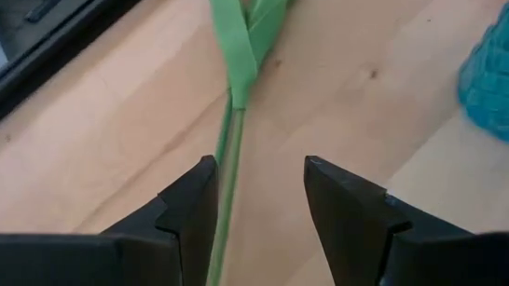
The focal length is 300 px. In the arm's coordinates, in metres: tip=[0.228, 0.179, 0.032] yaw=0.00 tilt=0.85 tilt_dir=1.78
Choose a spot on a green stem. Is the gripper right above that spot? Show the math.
Green stem: pixel (227, 183)
Where the gripper would land: (273, 199)
Offset right in the image ≈ -0.023 m
Offset up in the image ≈ 0.010 m
Image right, in the arm's axes = (cos(yaw), sin(yaw)) = (cos(0.00), sin(0.00)) = (1.000, 0.000)
Image up, in the arm's axes = (-sin(yaw), cos(yaw)) = (0.000, 1.000)
Move = offset right × image right + offset up × image up = -0.023 × (1.000, 0.000) + 0.010 × (0.000, 1.000) = (-0.023, 0.010) m
Goal = tip + move = (0.228, 0.179) + (-0.023, 0.010) = (0.205, 0.189) m
Distance to move = √((-0.023)² + 0.010²) = 0.025 m
Lined up (within 0.02 m)? 0.025 ≥ 0.02, so no
